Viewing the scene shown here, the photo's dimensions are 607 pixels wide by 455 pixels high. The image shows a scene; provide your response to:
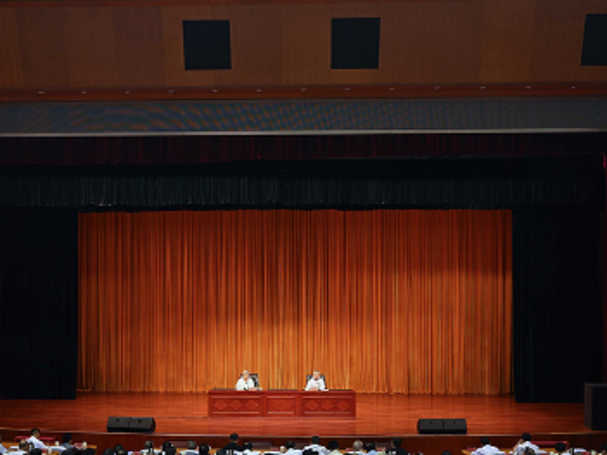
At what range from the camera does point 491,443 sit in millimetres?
11146

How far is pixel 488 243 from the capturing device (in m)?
16.5

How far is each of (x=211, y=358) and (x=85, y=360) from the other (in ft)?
8.61

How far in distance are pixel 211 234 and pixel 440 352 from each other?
5317 millimetres

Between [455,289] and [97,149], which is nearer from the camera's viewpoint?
[97,149]

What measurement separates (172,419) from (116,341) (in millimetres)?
4530

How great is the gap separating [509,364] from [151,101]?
9008 millimetres

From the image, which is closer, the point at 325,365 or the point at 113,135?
the point at 113,135

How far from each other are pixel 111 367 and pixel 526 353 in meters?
8.32

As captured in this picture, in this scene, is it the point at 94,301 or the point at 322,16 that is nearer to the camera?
the point at 322,16

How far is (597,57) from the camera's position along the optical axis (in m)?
11.1

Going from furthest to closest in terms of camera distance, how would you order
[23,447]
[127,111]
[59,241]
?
[59,241] > [127,111] > [23,447]

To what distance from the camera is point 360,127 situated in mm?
11828

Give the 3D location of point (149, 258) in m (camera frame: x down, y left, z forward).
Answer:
(0.65, 3.22, 16.93)

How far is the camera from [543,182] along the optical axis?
13.3 meters

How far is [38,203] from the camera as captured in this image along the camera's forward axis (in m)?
13.5

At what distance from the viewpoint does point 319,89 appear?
1144 centimetres

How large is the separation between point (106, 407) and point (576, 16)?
978cm

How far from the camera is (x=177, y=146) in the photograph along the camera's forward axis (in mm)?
12579

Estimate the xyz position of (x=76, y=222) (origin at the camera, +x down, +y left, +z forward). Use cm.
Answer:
(-10, 454, 1619)

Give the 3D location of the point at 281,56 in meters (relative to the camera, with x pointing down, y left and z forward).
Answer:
(-2.31, 0.31, 11.08)

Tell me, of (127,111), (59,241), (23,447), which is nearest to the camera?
(23,447)

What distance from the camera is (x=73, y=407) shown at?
14.2 meters
